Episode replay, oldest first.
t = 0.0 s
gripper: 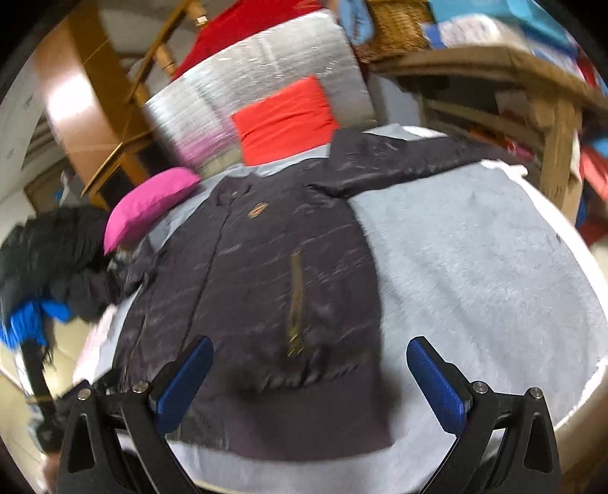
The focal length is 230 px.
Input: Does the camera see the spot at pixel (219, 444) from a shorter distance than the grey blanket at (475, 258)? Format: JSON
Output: {"estimate": true}
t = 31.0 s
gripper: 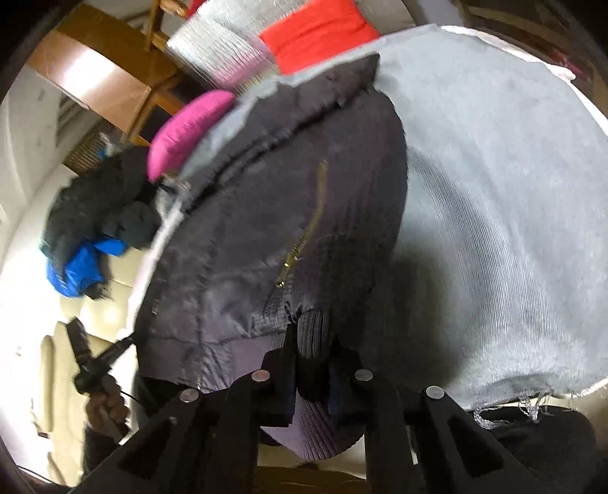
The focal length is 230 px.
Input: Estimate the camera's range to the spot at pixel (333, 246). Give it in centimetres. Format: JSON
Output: {"estimate_cm": 12.7}
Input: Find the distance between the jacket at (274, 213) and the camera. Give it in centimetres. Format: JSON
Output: {"estimate_cm": 23.8}
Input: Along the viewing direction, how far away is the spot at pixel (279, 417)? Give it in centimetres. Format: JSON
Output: {"estimate_cm": 6.4}
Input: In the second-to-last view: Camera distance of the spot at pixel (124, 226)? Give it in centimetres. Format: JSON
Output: {"estimate_cm": 56.5}
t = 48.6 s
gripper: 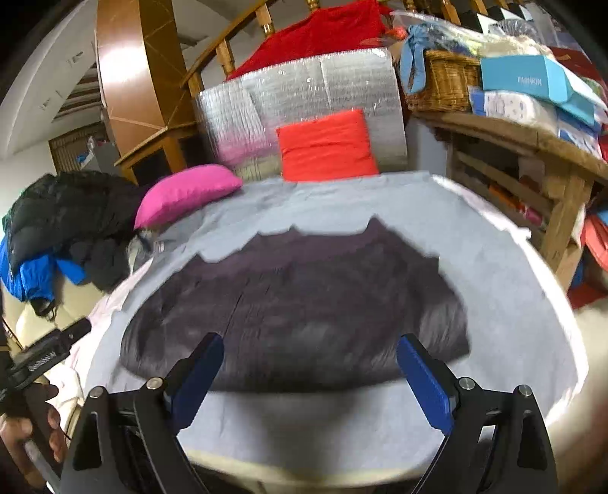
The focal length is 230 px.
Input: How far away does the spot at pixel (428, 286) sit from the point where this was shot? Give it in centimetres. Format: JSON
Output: {"estimate_cm": 24.2}
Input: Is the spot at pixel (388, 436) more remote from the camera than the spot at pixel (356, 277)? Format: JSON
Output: {"estimate": false}
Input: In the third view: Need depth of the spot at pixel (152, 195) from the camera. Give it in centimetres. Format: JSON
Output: {"estimate_cm": 63.6}
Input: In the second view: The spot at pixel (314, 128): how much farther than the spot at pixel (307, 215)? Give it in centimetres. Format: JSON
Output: {"estimate_cm": 6.4}
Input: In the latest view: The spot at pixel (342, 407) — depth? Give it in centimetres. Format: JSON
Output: {"estimate_cm": 22.4}
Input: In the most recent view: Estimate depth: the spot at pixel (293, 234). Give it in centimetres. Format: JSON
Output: {"estimate_cm": 47.5}
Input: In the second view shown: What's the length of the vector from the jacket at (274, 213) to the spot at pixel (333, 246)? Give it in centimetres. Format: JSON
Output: {"estimate_cm": 13.0}
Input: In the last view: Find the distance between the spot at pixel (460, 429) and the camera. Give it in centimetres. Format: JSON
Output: {"estimate_cm": 4.6}
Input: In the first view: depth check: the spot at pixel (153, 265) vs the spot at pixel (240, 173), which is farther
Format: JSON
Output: {"estimate": "spot at pixel (240, 173)"}
